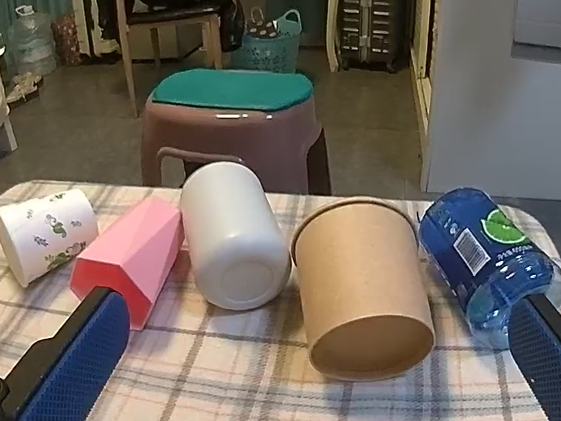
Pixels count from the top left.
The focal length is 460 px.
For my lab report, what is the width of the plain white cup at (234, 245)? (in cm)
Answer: Somewhere near 6.6 centimetres.
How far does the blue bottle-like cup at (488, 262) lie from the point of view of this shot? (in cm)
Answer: Looks like 26.6 centimetres.
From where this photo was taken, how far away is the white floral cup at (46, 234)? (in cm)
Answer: Depth: 31.0 centimetres.
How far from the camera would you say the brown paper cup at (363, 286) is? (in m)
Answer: It's 0.237 metres away.
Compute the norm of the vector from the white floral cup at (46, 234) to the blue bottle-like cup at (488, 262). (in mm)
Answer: approx 324 millimetres
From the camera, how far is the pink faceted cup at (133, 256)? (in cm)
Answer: Roughly 27.9 centimetres.
